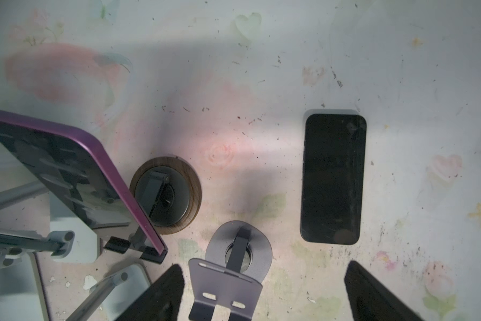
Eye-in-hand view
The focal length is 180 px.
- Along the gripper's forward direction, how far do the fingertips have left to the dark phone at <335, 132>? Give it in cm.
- 15.4 cm
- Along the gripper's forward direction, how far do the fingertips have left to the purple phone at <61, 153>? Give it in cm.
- 3.7 cm
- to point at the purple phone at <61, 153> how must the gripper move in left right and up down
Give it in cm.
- Left by 12.0 cm and up by 4.6 cm
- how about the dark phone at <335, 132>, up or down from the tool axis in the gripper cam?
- Up
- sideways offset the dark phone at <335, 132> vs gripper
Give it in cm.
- Right by 9.0 cm
